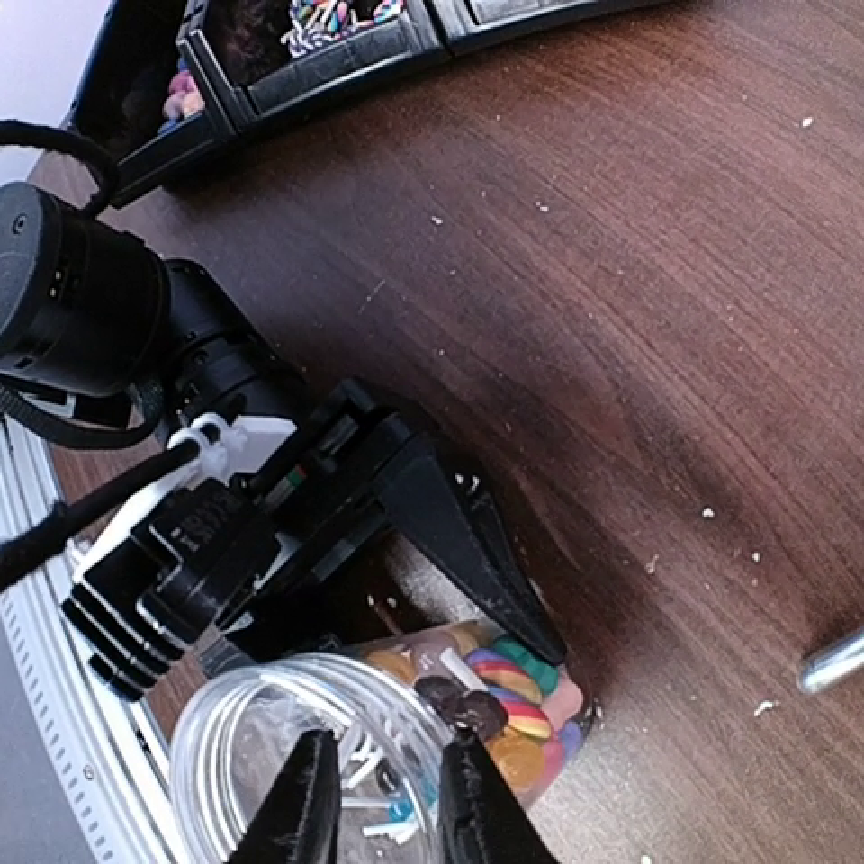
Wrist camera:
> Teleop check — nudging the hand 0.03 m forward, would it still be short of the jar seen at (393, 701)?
no
